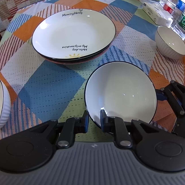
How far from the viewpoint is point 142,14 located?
1.116 feet

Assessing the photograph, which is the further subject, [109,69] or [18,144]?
[109,69]

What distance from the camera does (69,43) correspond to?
223mm

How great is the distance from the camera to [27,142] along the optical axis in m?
0.056

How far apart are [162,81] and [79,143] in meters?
0.256

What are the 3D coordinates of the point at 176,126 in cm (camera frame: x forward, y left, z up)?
(10.4, -11.2, -4.8)

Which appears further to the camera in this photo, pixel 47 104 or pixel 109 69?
pixel 47 104

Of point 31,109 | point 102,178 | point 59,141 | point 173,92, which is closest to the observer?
point 102,178

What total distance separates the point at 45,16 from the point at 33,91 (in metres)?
0.313

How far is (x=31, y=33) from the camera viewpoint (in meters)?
0.271

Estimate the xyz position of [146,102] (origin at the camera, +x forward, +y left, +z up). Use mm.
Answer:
(163, -91, -17)

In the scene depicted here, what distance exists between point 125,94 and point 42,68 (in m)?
0.193

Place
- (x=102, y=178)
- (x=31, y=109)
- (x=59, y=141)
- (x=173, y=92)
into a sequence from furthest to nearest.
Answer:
(x=31, y=109) > (x=173, y=92) > (x=59, y=141) > (x=102, y=178)

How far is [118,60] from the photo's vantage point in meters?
0.243

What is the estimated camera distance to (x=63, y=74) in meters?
0.225

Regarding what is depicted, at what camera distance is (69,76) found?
0.730 ft

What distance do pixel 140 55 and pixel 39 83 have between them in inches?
10.23

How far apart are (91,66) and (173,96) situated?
17.9cm

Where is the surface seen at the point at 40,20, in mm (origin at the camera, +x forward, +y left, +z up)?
(297, 200, 270)

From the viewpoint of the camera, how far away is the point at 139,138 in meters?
0.071

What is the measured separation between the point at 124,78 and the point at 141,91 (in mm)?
37

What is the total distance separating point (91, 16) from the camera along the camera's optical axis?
245mm
